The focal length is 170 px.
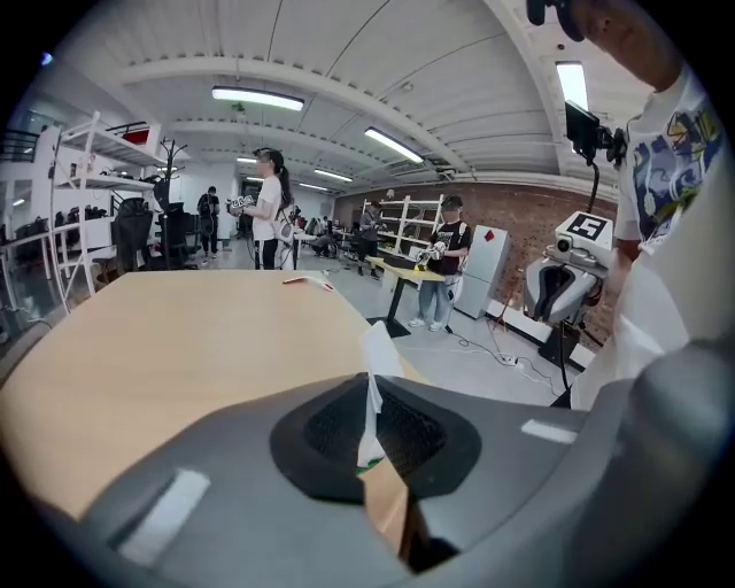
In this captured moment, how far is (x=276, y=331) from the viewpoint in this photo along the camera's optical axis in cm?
39.7

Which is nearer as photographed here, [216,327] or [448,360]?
[216,327]

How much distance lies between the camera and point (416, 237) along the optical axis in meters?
4.14

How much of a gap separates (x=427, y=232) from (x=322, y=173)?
3517 mm

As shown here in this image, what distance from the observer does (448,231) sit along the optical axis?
172.7 cm

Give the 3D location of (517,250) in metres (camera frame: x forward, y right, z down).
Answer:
(2.376, 2.578, -0.716)

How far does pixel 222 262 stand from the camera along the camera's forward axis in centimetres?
291.6

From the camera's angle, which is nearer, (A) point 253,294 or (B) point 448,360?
(A) point 253,294

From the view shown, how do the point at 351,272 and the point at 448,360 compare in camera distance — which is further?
the point at 351,272

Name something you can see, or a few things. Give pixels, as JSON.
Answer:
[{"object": "tissue", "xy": [376, 351]}, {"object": "box", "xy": [385, 501]}]

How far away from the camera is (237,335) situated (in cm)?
34.2

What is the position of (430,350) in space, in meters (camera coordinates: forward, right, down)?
(1.685, 0.656, 0.604)

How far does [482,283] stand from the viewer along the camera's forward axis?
246.0 centimetres

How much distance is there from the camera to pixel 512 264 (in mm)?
2455

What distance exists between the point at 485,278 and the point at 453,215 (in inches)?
53.13

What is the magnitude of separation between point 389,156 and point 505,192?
2.64 meters

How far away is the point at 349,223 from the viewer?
5001mm

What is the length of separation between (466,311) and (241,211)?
329.3 centimetres
